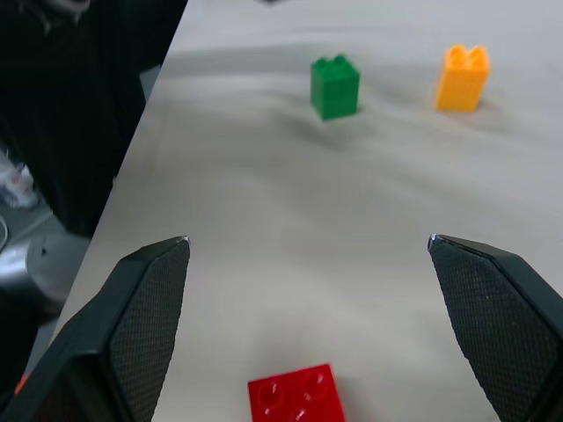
Depth of the spot at <496, 316> from the viewer?
Options: 0.072 meters | 0.105 meters
=> 0.072 meters
The spot at <315, 398> is further than the spot at <457, 243> by how much?
Options: 0.006 meters | 0.012 meters | 0.024 meters
=> 0.024 meters
Which one is more distant from the lens: the spot at <344, 144> or the spot at <115, 296>?
Options: the spot at <115, 296> | the spot at <344, 144>
=> the spot at <344, 144>
camera to the spot at <18, 278> distance pls
Options: 0.344 meters | 0.077 meters | 0.036 meters | 0.163 meters
=> 0.344 meters
What's the as-the-crow-flies distance from the spot at <115, 296> to the spot at <344, 144>?
Options: 0.219 meters | 0.445 meters | 0.904 meters
=> 0.219 meters
Give me the depth of the spot at <449, 251>.
Options: 0.051 meters | 0.090 meters | 0.160 meters
=> 0.090 meters
